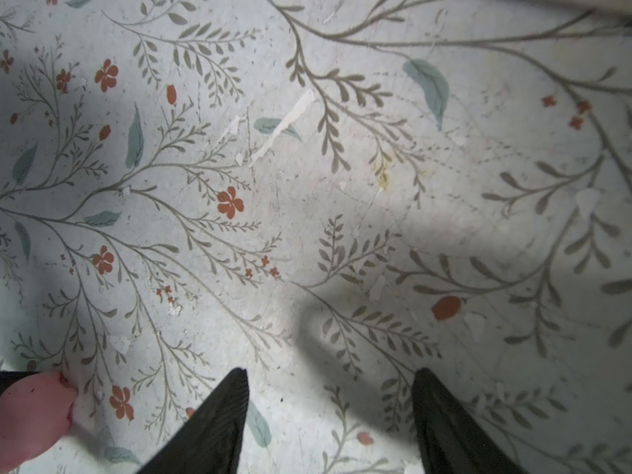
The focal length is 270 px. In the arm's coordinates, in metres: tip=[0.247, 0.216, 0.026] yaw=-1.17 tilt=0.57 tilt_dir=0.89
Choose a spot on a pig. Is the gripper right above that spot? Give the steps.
Pig: pixel (30, 423)
Spot straight below the gripper: (340, 361)
Gap right in the picture: about -0.162 m
Gap up in the picture: about -0.041 m
Picture right, in the arm's axes = (cos(yaw), sin(yaw)) = (cos(-1.17), sin(-1.17)) = (0.390, -0.921)
Picture up, in the arm's axes = (-sin(yaw), cos(yaw)) = (0.921, 0.390)
Move = gap right * picture right + gap up * picture up = -0.162 * (0.390, -0.921) + (-0.041) * (0.921, 0.390) = (-0.101, 0.133) m
Goal = tip + move = (0.247, 0.216) + (-0.101, 0.133) = (0.146, 0.349) m
Length of the move = sqrt((-0.101)^2 + 0.133^2) = 0.167 m
Lined up (within 0.02 m)? 0.167 >= 0.02, so no
